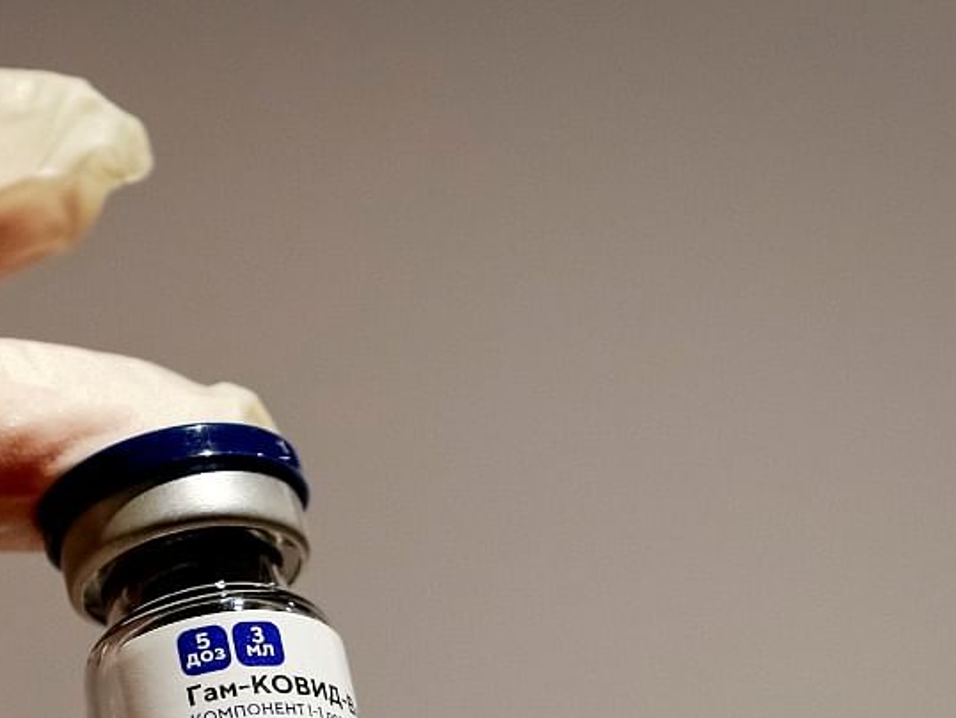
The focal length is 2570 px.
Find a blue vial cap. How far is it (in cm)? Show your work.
Pixel: (162, 468)
Edges: (34, 503), (285, 439)
Apparent size = sqrt((285 - 34)^2 + (503 - 439)^2) = 259 px
True size: about 2.1 cm
Depth = focal length * true size / apparent size = 2570 * 2.1 / 259 = 20.8 cm
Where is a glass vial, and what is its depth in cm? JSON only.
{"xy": [219, 699], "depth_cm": 19.2}
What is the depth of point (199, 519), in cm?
20.5
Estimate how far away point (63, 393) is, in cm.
22.5
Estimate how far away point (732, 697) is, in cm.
30.7
